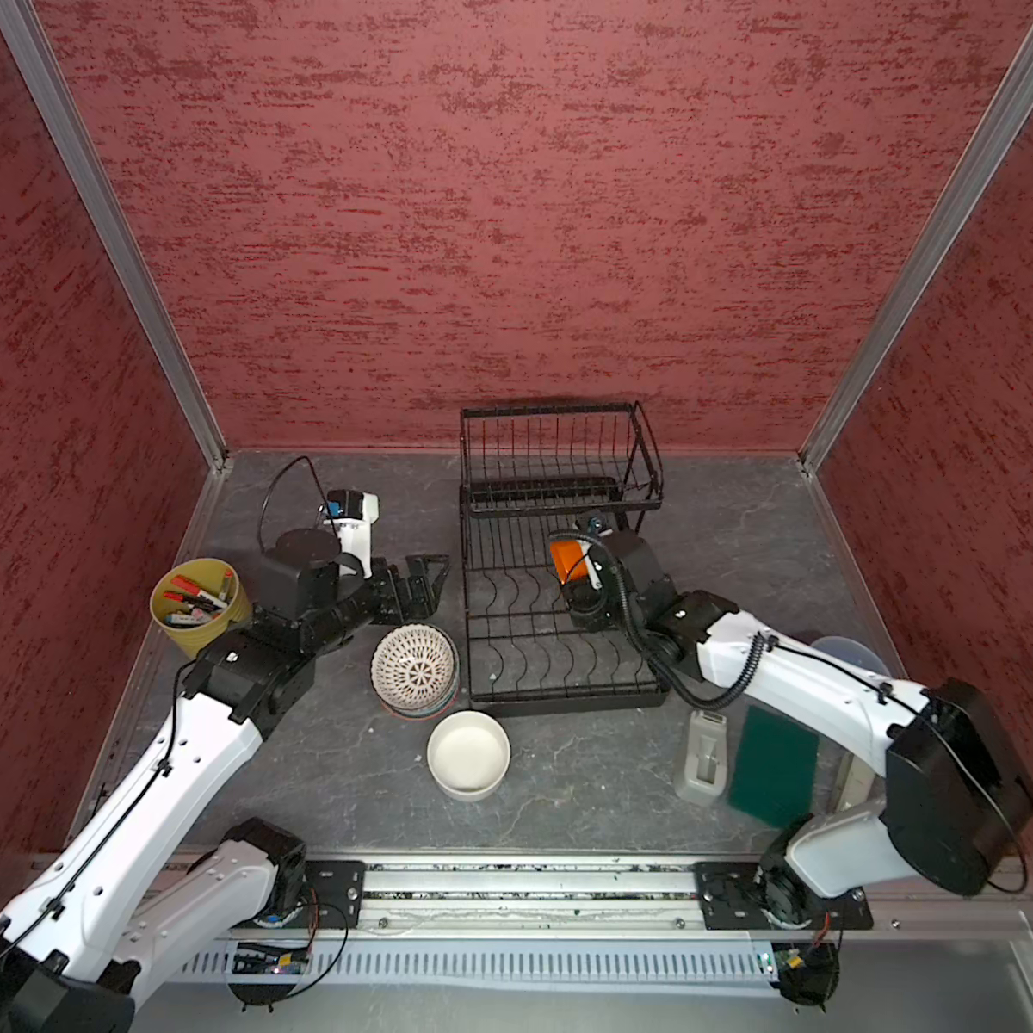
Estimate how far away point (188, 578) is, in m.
0.889
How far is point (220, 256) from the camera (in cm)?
96.0
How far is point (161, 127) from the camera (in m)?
0.821
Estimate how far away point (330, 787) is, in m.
0.837
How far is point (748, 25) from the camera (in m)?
0.731
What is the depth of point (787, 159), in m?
0.846
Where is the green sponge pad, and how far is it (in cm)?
(774, 772), 85.2 cm
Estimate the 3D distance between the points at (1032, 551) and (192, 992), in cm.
112.8
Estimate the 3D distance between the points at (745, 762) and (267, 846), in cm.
62.4
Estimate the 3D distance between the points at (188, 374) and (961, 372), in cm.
123.6
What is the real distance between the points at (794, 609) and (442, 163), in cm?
86.3
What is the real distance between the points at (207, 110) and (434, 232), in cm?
32.4
